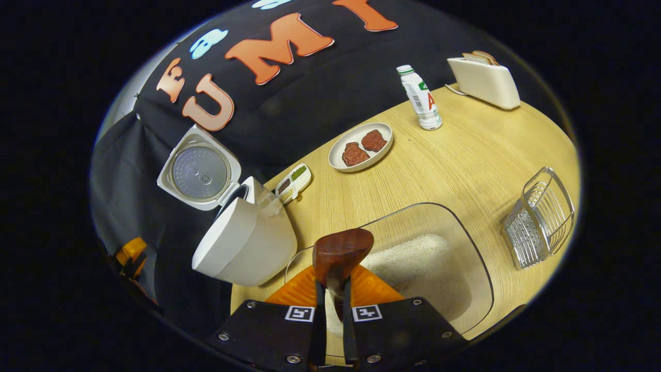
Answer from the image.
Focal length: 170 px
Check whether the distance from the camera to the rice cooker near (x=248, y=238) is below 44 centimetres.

yes

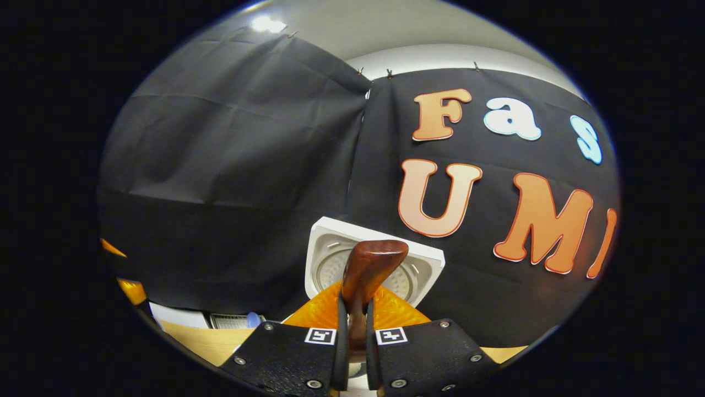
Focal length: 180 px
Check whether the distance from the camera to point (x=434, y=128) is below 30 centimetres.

no

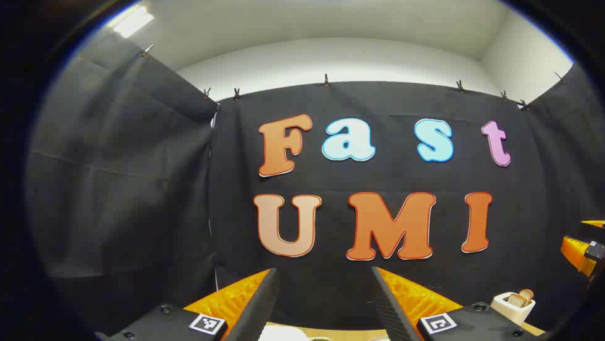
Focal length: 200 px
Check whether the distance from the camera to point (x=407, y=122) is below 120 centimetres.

yes

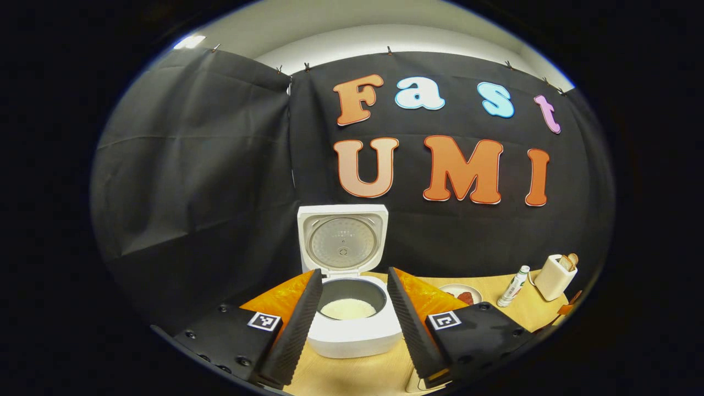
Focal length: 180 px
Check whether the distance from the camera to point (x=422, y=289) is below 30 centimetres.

yes

